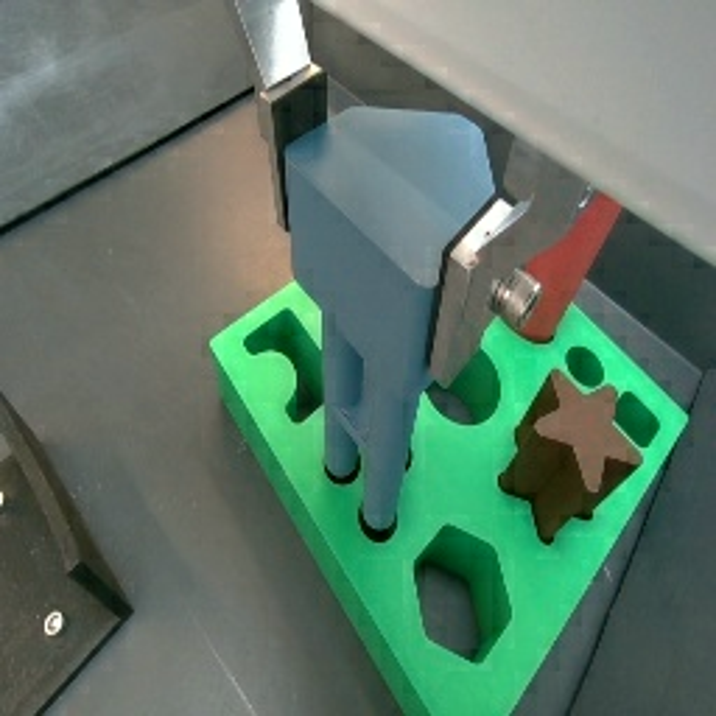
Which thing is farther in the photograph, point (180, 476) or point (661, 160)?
point (180, 476)

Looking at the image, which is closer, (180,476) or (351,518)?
(351,518)

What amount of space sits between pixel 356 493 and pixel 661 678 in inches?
7.11

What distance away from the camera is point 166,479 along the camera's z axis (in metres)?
0.29

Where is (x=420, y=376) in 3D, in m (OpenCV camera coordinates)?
(0.023, 0.004, 0.143)

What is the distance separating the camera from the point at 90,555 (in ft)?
0.76

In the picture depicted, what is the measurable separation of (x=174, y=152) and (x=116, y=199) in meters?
0.07

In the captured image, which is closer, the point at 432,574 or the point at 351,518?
the point at 351,518

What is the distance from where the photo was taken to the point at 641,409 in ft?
0.96

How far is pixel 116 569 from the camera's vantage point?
0.27m

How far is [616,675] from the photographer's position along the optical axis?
9.73 inches

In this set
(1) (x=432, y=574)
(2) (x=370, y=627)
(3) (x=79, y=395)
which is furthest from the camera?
(3) (x=79, y=395)

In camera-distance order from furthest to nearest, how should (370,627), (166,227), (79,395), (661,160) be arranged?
(166,227)
(79,395)
(370,627)
(661,160)

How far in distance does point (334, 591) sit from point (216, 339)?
0.14 meters

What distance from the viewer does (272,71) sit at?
13.4 cm

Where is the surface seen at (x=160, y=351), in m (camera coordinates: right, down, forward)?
(-0.147, -0.004, 0.339)

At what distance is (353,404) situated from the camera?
21.1 centimetres

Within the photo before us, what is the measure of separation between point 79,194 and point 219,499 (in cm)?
27.8

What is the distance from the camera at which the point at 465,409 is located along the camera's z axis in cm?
33.1

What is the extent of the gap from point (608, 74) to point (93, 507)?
0.32 meters

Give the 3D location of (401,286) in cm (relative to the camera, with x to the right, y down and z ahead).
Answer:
(1.4, -1.5, 12.1)

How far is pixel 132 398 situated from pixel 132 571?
96mm

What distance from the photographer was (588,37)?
6.1 centimetres
